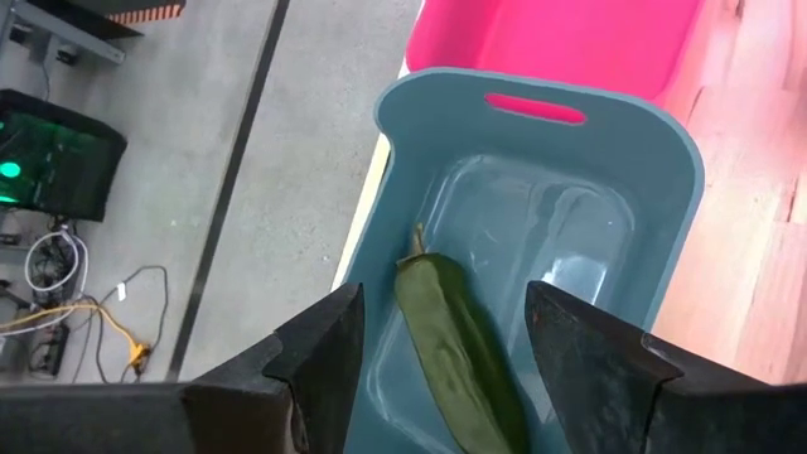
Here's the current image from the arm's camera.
Q1. The gripper needs to line up with the teal basket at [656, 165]; what side-to-side move does that take, in centimeters?
A1. right 9 centimetres

Q2. How far past the fingertips, in the pointing direction, is the long green vegetable, in centimeters?
A2. 8 centimetres

Q3. In gripper terms, how much left/right and up/down until the tool tip points at the long green vegetable, in centimeters?
A3. right 2 centimetres, then down 7 centimetres

Q4. After going 20 centimetres forward, am I still short of the teal basket? (Y/N)
A4. N

Q5. I want to point straight at the teal basket. In my camera view, up or down?
A5. up

